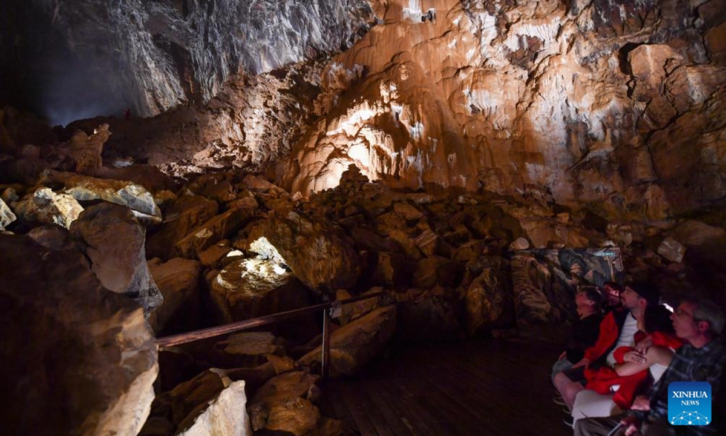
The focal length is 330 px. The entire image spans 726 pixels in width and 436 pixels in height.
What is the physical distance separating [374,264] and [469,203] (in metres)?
5.29

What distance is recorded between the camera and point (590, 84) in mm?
9945

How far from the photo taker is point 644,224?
372 inches

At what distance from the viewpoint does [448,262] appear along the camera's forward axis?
7.50 meters

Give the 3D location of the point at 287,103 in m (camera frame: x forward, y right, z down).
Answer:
(15.37, -3.53, -5.38)

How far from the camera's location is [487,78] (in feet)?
38.2

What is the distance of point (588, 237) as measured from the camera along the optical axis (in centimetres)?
920

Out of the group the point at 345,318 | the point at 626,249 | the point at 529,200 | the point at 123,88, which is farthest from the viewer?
the point at 123,88

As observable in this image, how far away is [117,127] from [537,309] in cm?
1811

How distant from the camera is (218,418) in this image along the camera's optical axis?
2191mm

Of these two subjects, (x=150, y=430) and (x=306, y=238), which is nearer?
(x=150, y=430)

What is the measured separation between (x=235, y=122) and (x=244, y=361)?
45.9ft

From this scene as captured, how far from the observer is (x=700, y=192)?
840 cm

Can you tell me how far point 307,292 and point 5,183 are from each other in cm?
802

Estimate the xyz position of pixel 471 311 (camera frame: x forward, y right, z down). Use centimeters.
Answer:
(596, 198, 170)

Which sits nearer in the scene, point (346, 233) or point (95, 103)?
point (346, 233)

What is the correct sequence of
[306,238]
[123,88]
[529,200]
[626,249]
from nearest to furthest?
1. [306,238]
2. [626,249]
3. [529,200]
4. [123,88]

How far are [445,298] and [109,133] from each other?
40.6 ft

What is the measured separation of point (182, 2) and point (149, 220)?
8845mm

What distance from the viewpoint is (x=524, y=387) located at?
11.9 ft

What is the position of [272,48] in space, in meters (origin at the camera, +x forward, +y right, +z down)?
(13.37, -3.69, -6.90)

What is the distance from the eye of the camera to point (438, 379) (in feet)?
12.8

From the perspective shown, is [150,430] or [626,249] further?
[626,249]
